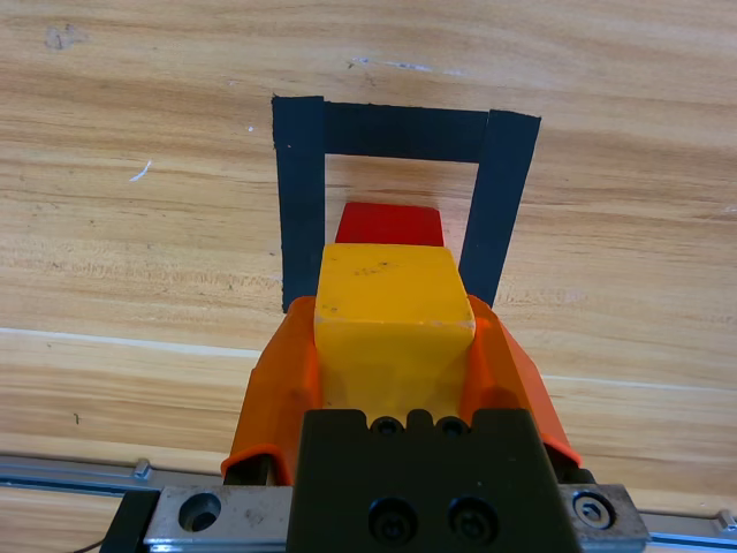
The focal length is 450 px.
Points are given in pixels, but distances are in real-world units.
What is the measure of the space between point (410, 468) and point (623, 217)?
165mm

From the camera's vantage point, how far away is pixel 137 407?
0.899ft

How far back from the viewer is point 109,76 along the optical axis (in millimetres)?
171

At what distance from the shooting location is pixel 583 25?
153 mm

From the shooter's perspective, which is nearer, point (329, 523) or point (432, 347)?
point (329, 523)

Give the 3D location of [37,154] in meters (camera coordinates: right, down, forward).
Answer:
(-0.141, -0.056, 0.190)

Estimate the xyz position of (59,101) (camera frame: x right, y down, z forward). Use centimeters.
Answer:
(-12.3, -7.3, 17.7)

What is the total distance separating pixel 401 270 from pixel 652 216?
0.417 ft

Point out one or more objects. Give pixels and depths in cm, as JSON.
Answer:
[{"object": "tape square", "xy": [301, 207], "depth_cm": 19.6}, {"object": "yellow cube", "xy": [392, 312], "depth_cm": 11.5}, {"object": "red cube", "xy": [390, 225], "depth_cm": 18.2}]

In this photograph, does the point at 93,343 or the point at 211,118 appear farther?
the point at 93,343

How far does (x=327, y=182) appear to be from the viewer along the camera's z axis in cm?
18.9

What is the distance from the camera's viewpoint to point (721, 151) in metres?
0.172

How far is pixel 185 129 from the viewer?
0.592 feet

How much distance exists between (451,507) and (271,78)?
0.517 feet

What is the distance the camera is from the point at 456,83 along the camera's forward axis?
0.165 meters

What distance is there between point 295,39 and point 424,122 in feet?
0.182

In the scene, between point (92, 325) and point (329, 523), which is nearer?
point (329, 523)

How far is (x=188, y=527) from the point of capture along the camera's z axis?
0.252 feet
